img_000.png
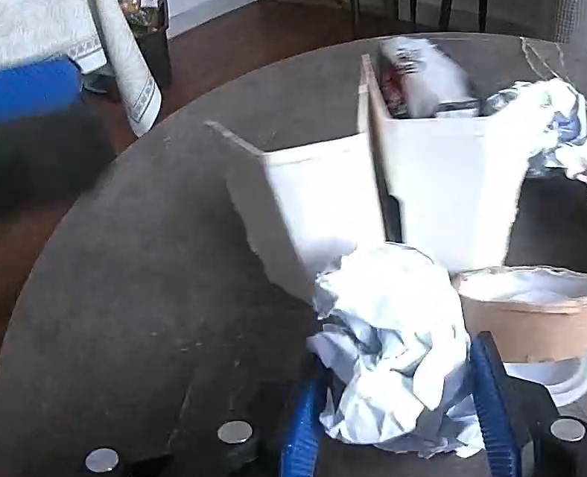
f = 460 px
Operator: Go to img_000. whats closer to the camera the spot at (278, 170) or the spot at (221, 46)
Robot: The spot at (278, 170).
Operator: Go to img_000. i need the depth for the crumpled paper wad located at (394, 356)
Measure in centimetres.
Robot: Approx. 9.6 cm.
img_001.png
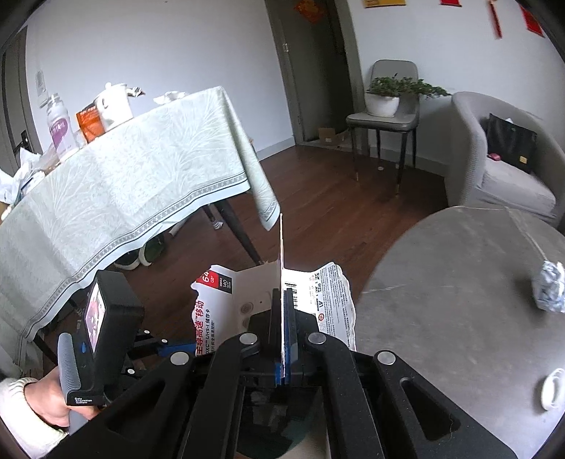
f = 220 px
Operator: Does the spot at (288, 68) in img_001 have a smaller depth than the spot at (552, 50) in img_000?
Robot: No.
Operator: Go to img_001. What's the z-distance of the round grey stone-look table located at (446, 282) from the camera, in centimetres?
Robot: Approx. 16.6 cm.
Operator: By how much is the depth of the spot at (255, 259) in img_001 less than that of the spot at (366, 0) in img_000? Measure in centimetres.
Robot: 113.5 cm.
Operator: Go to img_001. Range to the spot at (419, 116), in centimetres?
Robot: Approx. 118.3 cm.
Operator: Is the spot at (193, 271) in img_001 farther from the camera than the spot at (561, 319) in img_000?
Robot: Yes.
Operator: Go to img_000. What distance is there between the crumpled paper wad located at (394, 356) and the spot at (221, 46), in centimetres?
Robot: Approx. 189.8 cm.
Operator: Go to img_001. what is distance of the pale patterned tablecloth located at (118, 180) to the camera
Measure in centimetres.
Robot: Approx. 38.1 cm.
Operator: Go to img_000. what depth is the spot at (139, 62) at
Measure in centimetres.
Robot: Approx. 66.4 cm.
